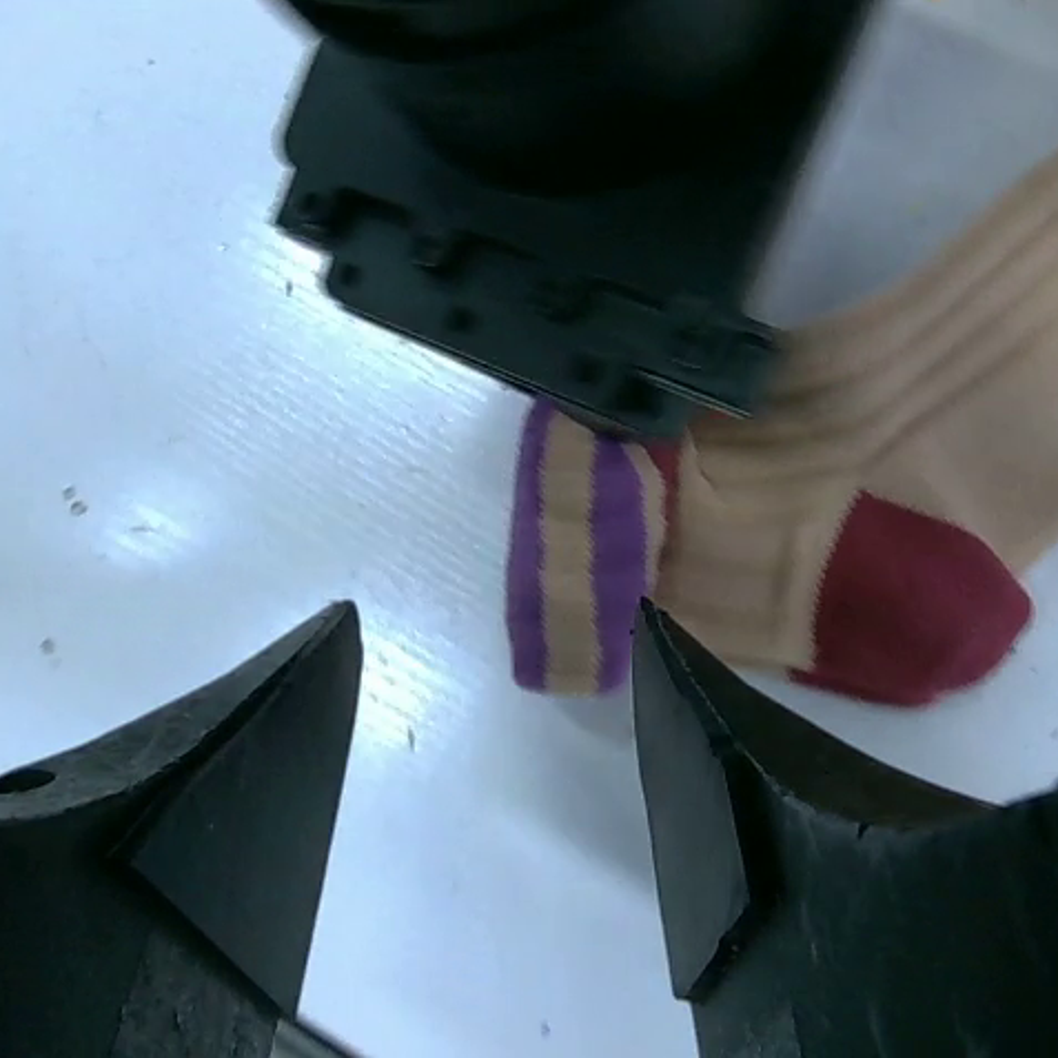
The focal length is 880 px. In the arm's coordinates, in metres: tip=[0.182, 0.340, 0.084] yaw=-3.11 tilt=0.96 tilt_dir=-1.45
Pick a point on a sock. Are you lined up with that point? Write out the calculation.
Sock: at (843, 537)
Spot straight below the gripper: (525, 621)
Error right in the image ≈ 0.073 m
Error up in the image ≈ 0.020 m
Image right, in the arm's axes = (cos(yaw), sin(yaw)) = (cos(-3.11), sin(-3.11)) = (-1.000, -0.032)
Image up, in the arm's axes = (-sin(yaw), cos(yaw)) = (0.032, -1.000)
Move = error right × image right + error up × image up = 0.073 × (-1.000, -0.032) + 0.020 × (0.032, -1.000) = (-0.072, -0.022) m
Goal = tip + move = (0.182, 0.340) + (-0.072, -0.022) = (0.110, 0.318) m
Distance to move = √((-0.072)² + (-0.022)²) = 0.075 m
Lined up (within 0.02 m)? 0.075 ≥ 0.02, so no
